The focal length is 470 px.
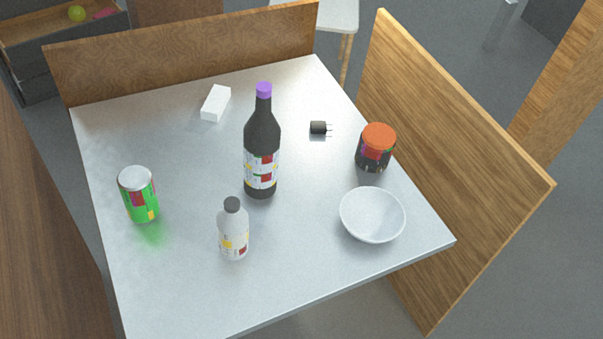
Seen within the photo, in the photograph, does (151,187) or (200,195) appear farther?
(200,195)

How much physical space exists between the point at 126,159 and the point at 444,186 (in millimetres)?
874

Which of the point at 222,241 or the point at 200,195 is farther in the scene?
the point at 200,195

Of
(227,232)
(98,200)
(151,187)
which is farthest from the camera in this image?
(98,200)

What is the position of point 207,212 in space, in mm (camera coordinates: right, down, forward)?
(-206, 95, 1018)

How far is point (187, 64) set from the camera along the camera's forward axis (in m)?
1.283

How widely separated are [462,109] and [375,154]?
299 millimetres

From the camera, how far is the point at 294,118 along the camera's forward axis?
1229mm

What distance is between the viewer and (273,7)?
1.280 meters

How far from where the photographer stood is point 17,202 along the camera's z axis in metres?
0.864

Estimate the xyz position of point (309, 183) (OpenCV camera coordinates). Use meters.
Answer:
(0.018, 0.033, 1.096)

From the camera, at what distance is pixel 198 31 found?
1222 mm

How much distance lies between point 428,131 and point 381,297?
0.772 meters

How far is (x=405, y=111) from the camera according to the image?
4.698ft

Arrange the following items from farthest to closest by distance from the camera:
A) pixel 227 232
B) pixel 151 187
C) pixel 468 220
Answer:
pixel 468 220 > pixel 151 187 > pixel 227 232

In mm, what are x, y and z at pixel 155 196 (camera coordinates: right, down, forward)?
(-302, 56, 964)

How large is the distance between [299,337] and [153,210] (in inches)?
37.18

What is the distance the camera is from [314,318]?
1744mm

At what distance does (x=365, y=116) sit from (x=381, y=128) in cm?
58.4

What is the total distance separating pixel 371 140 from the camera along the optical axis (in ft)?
3.489

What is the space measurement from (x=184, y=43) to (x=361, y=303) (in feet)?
3.802

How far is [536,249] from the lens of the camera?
2.031 metres
